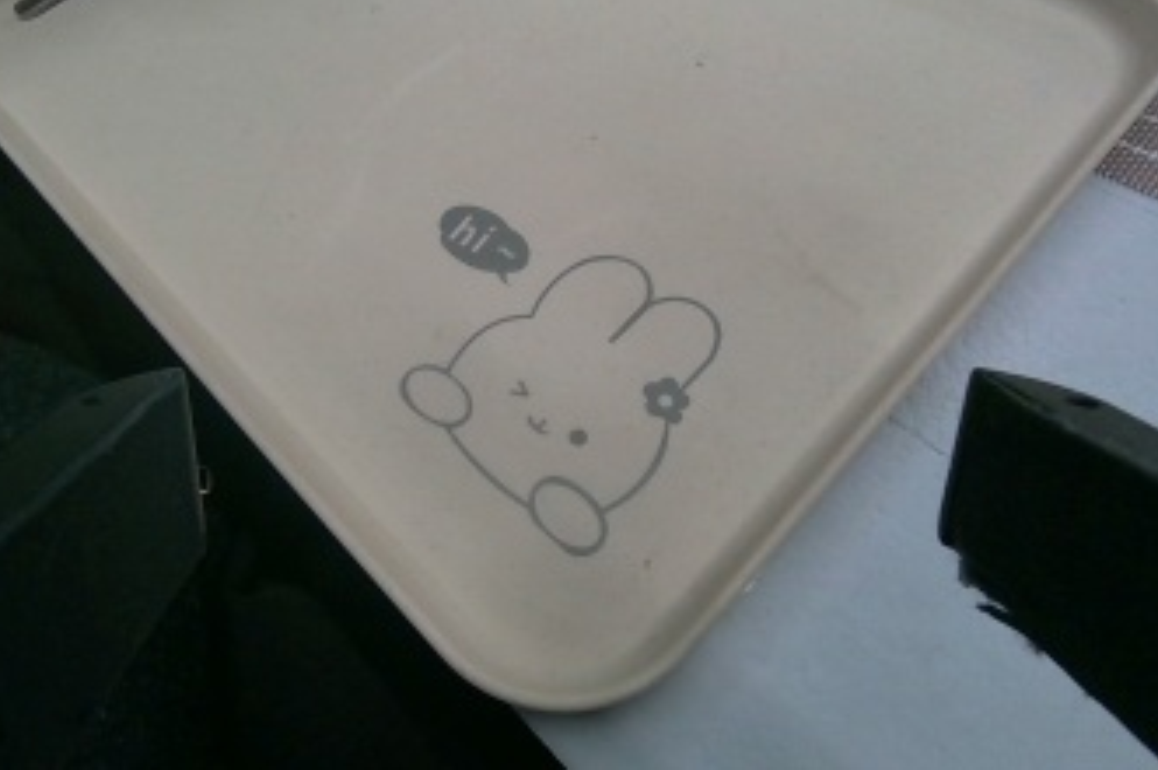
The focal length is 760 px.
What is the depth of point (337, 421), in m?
0.202
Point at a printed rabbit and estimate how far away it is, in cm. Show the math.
Location: (572, 397)
Edges: (489, 477), (657, 299)
Span in pixels = √((657 - 489)² + (477 - 299)²) = 245 px
Actual span ≈ 6.6 cm
Distance = focal length × actual span / span in pixels = 760 × 6.6 / 245 = 20.5 cm
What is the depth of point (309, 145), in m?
0.256
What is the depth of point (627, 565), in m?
0.172
